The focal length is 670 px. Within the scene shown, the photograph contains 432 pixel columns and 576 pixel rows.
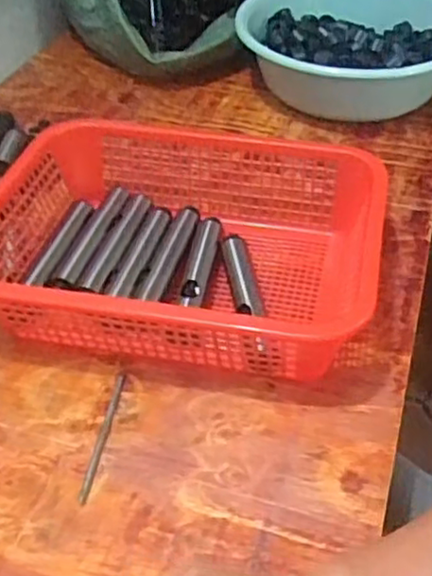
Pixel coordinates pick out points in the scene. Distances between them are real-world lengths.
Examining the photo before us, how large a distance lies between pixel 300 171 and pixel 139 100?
32.9 centimetres

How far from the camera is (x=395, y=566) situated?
36.9 cm

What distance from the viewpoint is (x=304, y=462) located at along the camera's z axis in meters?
0.497

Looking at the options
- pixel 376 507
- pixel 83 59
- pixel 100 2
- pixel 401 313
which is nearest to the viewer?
pixel 376 507

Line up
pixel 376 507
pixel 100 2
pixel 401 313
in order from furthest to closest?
pixel 100 2, pixel 401 313, pixel 376 507

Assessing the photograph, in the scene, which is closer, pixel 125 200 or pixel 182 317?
pixel 182 317

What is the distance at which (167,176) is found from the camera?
690mm

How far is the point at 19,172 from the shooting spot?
2.080 ft

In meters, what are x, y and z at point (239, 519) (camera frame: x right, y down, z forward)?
(0.017, 0.156, 0.468)

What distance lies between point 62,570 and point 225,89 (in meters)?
0.649

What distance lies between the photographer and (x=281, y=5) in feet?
2.939

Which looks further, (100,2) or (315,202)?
(100,2)

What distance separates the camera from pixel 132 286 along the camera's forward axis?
0.611 m

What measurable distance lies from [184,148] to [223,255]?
121mm

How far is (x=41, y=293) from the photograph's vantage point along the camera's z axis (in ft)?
1.654

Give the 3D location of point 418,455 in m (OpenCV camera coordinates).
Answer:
(0.373, 0.307, 1.233)

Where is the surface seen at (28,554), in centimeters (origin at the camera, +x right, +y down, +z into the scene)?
(-12.0, 17.1, 46.1)

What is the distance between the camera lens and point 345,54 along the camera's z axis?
2.686ft

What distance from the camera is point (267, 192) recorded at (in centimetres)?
67.2

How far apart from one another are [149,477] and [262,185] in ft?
1.008

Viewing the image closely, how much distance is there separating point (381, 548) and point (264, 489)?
0.118m

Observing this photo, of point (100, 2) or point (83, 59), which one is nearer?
point (100, 2)

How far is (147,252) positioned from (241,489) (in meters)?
0.243
